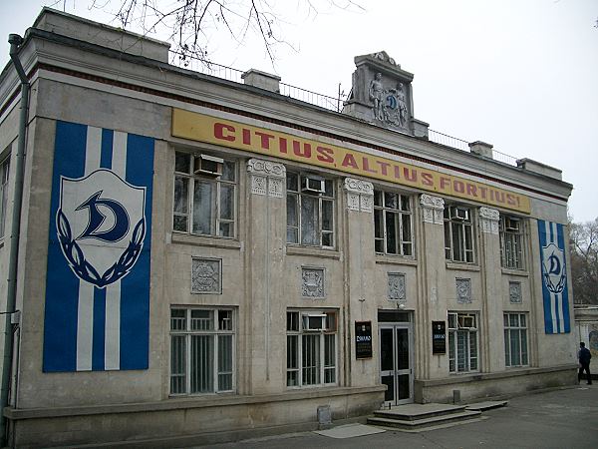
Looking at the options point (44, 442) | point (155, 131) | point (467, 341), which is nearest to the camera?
point (44, 442)

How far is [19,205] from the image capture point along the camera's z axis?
12133mm

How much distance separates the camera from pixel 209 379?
13.9 metres

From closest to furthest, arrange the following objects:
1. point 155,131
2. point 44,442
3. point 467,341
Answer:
point 44,442
point 155,131
point 467,341

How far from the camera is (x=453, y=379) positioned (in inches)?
744

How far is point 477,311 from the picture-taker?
68.1 ft

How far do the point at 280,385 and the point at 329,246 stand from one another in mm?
3930

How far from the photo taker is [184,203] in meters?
14.2

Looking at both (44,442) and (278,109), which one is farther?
(278,109)

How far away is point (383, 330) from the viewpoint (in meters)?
17.8

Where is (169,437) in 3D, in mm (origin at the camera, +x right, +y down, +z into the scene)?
(-2542, 4191, 12539)

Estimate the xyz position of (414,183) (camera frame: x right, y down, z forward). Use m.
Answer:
(3.43, -1.23, 18.97)

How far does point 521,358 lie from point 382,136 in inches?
398

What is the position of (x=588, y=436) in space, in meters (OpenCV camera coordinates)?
(6.51, 4.76, 14.32)

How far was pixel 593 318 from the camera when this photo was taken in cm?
3062

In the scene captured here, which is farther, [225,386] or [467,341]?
[467,341]

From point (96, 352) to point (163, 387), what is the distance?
5.50ft

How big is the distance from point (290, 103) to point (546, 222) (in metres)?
13.3

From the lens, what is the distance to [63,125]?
12359mm

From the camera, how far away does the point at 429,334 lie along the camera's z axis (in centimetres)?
1864

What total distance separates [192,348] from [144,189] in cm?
358

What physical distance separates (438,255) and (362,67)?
6.07 meters

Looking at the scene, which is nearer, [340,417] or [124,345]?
[124,345]
